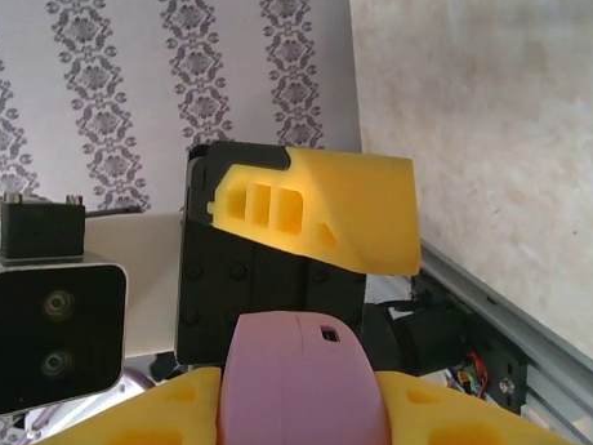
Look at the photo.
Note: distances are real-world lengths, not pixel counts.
**Question:** Tell me how far it is between point column 164, row 36 and point column 261, row 98.
**Answer:** 0.153 metres

**Question:** Checking: how far is point column 143, row 147 from my camera right now?
**Answer:** 0.702 metres

**Question:** Which is nearest the camera out of point column 164, row 36 and point column 557, row 136?
**Answer:** Point column 557, row 136

**Question:** Where along the depth axis is point column 35, row 354, counting from the camera?
**Answer:** 0.144 metres

**Question:** Now determine: point column 468, row 50 or point column 261, row 98, which is farther from the camera?
**Answer:** Point column 261, row 98

**Question:** What distance is point column 557, row 50 from the camera at?
**Answer:** 0.325 metres

**Question:** How far do you reckon point column 143, row 147 is from point column 557, row 50?
**Answer:** 0.537 metres

